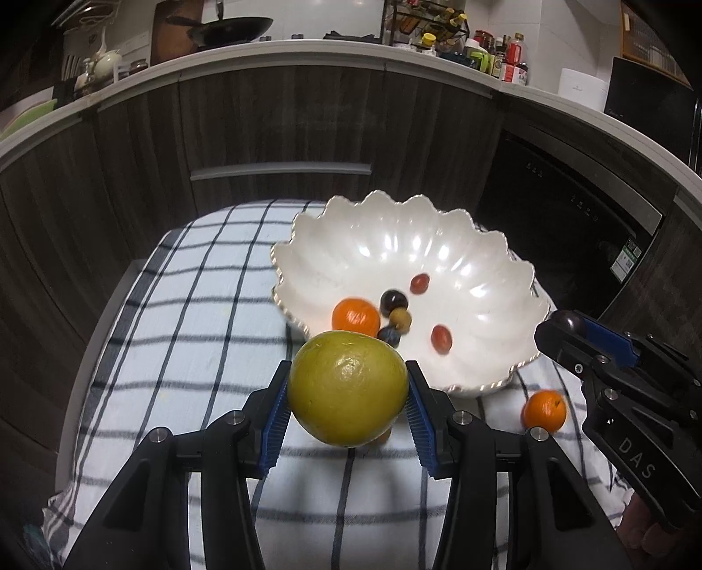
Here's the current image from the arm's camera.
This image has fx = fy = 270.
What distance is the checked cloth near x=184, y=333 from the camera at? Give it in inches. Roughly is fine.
9 inches.
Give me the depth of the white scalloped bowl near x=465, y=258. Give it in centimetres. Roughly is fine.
33 centimetres.
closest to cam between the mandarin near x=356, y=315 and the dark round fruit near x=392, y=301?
The mandarin.
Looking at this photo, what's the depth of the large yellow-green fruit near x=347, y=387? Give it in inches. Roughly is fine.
3 inches.
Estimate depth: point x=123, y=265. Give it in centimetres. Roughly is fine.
80 centimetres.
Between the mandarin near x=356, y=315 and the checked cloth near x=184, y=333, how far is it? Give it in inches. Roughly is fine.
7 inches.
